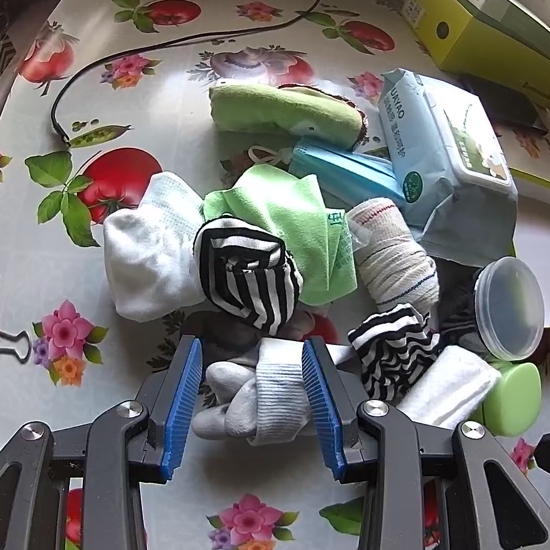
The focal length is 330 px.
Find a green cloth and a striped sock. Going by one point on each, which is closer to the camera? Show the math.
Green cloth: at (295, 228), depth ≈ 19.3 cm
Striped sock: at (246, 277), depth ≈ 16.8 cm
Comparison: 16.8 < 19.3
Answer: striped sock
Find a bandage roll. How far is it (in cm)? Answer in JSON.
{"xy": [398, 261], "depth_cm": 18.7}
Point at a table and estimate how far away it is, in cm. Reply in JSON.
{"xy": [46, 250], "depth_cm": 21.3}
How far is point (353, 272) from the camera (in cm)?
19.4
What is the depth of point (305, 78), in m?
0.29
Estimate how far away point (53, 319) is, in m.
0.20
